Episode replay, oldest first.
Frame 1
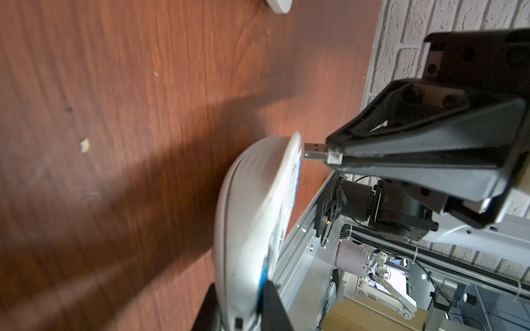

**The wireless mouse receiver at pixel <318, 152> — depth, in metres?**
0.132 m.

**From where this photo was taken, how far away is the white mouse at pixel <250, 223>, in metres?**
0.092 m.

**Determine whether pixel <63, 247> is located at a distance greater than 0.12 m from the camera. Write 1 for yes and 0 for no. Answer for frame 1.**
0

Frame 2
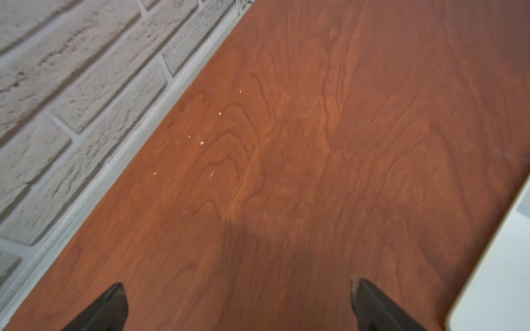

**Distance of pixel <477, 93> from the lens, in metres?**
0.237 m.

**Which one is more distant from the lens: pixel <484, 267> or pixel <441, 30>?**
Pixel <441, 30>.

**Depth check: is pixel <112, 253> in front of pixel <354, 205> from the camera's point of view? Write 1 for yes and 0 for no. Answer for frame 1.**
1

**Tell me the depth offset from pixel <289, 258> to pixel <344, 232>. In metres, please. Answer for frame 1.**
0.468 m.

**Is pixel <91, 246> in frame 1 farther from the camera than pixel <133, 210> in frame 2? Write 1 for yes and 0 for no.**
0

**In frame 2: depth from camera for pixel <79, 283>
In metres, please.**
0.183 m.

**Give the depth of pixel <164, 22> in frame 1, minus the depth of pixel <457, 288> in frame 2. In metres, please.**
-0.085 m.

